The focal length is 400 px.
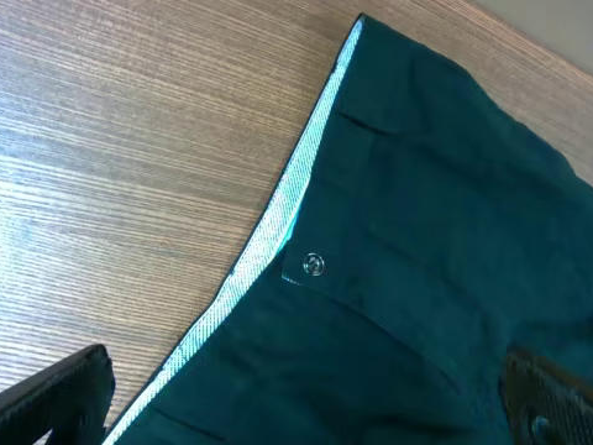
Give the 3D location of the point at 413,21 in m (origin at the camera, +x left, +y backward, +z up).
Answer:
(-0.097, -0.328, 0.167)

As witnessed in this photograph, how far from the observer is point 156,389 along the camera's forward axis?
0.23 metres

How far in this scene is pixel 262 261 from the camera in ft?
0.85

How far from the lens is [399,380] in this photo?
28.5cm

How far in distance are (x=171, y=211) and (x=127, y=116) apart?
6.3 cm

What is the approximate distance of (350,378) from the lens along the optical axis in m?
0.27

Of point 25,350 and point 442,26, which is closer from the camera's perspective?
point 25,350

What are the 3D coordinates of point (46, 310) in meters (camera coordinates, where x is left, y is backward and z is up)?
(0.135, -0.220, -0.048)

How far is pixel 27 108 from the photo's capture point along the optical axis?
0.747ft

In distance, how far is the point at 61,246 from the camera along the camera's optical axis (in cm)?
22.6

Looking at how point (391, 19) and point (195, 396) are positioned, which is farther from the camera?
point (391, 19)

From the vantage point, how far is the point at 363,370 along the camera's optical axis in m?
0.28

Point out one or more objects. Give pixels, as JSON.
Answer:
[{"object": "snap button", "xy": [314, 265]}]

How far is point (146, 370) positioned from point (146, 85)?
0.561ft

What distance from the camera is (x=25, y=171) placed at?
0.22m

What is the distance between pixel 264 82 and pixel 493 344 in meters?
0.27

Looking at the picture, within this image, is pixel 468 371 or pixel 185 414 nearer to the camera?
pixel 185 414

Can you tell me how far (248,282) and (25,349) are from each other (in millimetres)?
124
